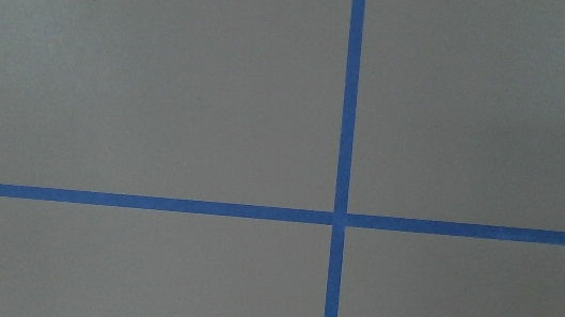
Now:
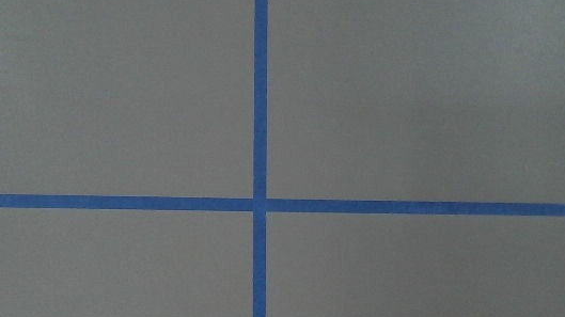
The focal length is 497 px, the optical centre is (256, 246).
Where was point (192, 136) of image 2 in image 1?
[278, 147]
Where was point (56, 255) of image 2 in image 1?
[141, 253]
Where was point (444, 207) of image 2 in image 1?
[531, 235]
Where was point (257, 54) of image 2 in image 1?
[349, 70]
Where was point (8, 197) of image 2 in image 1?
[101, 195]
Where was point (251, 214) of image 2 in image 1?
[330, 227]
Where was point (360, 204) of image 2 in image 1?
[442, 225]
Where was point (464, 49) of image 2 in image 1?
[564, 73]
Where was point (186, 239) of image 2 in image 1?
[264, 247]
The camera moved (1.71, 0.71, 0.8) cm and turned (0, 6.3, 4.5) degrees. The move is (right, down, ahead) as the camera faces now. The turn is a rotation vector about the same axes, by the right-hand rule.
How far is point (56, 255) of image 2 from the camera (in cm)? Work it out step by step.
Match in image 1: (141, 253)
Lens distortion: small
Without the rotation = (141, 253) rotated by (0, -6.3, -4.5) degrees = (83, 265)
Disparity in x = 83 - 56 = 27 px
Pixels from centre = 83 - 256 = -173 px
Depth = (focal length * move right - pixels from centre * move ahead) / disparity = (497 * 1.71 - (-173) * 0.8) / 27 = (849.87 - (-138.4)) / 27 = 988.27 / 27 = 36.6 cm
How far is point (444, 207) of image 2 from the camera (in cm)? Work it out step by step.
Match in image 1: (531, 235)
Lens distortion: small
Without the rotation = (531, 235) rotated by (0, -6.3, -4.5) degrees = (462, 217)
Disparity in x = 462 - 444 = 18 px
Pixels from centre = 462 - 256 = 206 px
Depth = (focal length * move right - pixels from centre * move ahead) / disparity = (497 * 1.71 - 206 * 0.8) / 18 = (849.87 - 164.8) / 18 = 685.07 / 18 = 38.1 cm
